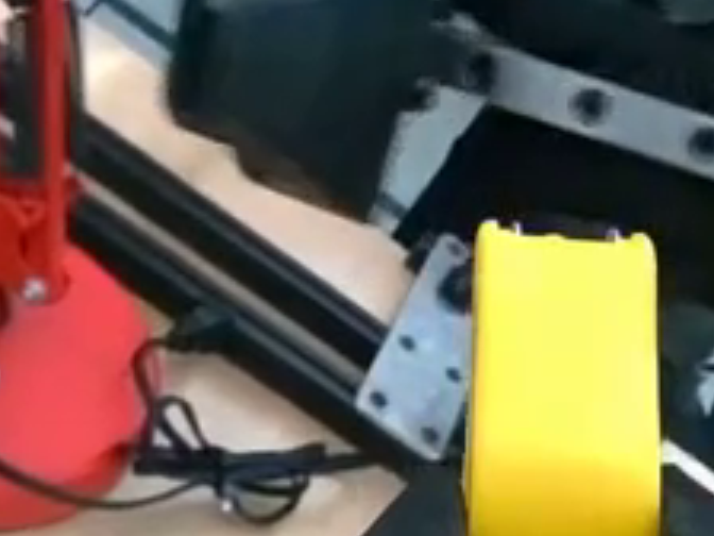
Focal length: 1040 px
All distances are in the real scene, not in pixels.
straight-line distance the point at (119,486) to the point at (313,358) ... 11.9 cm
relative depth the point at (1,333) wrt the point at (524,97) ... 21.4 cm
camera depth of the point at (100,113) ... 55.8 cm
